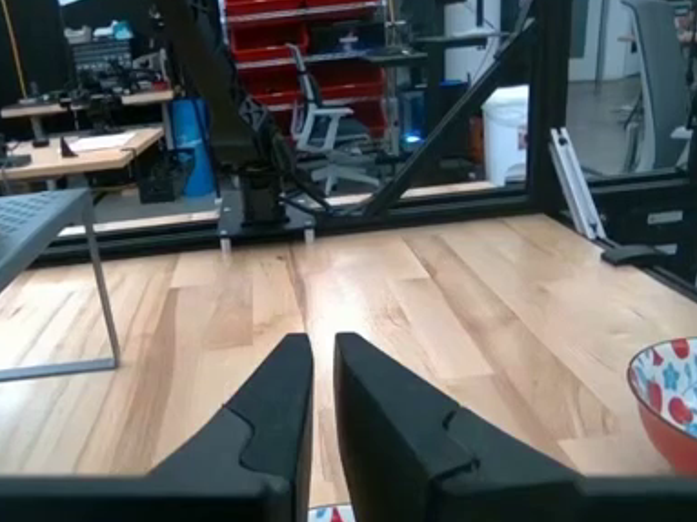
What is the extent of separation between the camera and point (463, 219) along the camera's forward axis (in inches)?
31.22

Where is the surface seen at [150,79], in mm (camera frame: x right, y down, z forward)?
(-1557, -1430, 4457)

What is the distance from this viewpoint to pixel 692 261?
0.840 meters

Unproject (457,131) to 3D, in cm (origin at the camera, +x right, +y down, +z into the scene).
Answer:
(13.3, -16.1, 75.7)

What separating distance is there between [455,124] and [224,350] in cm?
42.2

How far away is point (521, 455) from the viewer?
0.066m

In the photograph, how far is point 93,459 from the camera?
1.223 ft

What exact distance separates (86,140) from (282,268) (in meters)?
1.881

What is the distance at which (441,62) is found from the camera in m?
4.007

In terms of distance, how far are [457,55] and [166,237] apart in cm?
369.6

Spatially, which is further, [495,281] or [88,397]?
[495,281]

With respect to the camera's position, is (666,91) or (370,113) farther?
(370,113)

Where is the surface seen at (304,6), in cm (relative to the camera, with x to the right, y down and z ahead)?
(-33.9, -192.6, 443.9)

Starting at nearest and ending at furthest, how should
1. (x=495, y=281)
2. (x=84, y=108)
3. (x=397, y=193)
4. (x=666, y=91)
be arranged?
(x=495, y=281) < (x=397, y=193) < (x=666, y=91) < (x=84, y=108)

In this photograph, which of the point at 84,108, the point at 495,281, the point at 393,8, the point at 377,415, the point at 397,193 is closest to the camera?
the point at 377,415

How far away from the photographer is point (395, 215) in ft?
2.562

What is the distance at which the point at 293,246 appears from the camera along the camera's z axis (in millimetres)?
738

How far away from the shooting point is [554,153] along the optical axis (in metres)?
0.752

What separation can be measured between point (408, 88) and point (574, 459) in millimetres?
4077

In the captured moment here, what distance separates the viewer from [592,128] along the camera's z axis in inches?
164.72

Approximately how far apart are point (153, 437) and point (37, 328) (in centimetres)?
24.9

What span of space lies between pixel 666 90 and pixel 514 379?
1785 millimetres

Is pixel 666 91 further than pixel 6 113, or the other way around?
pixel 6 113
